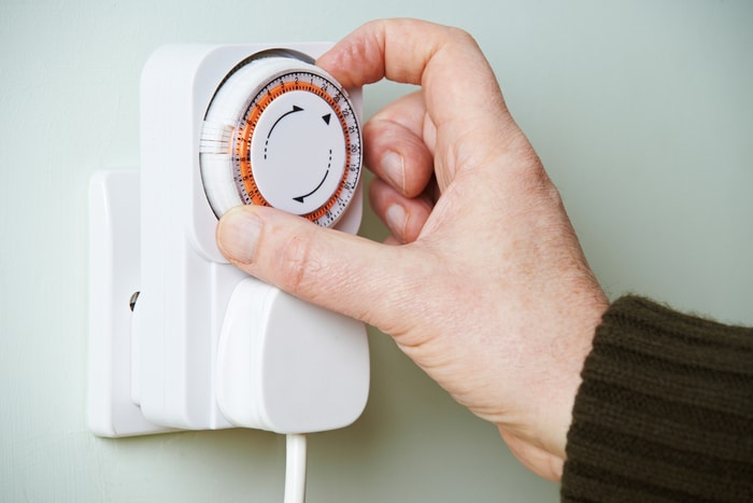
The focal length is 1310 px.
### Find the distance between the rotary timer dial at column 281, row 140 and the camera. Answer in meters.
0.380m

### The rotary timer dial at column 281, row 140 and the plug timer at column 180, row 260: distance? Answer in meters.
0.045m

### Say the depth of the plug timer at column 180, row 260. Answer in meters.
0.376m

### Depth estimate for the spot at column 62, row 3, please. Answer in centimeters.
39.4cm

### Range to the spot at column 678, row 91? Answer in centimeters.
54.3cm

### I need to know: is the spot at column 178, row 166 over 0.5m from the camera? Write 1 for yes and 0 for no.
0

